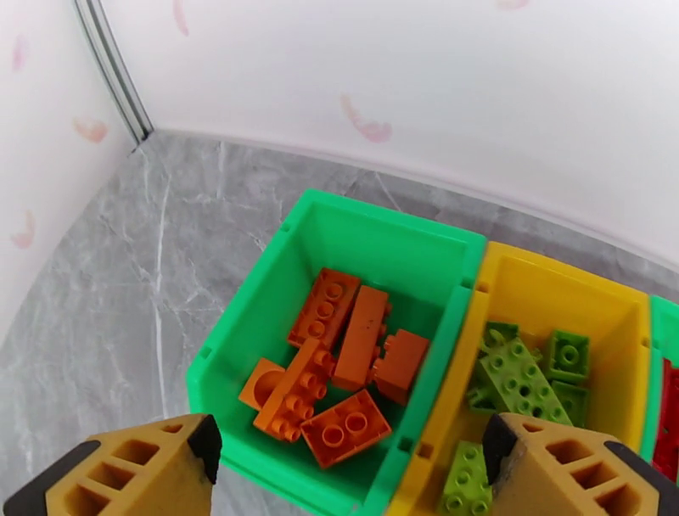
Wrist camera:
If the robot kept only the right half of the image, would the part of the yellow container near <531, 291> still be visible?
yes
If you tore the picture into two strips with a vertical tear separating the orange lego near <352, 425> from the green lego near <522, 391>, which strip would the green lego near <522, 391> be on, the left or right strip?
right
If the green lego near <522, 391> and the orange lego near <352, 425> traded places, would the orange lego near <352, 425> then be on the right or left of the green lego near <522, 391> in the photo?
right
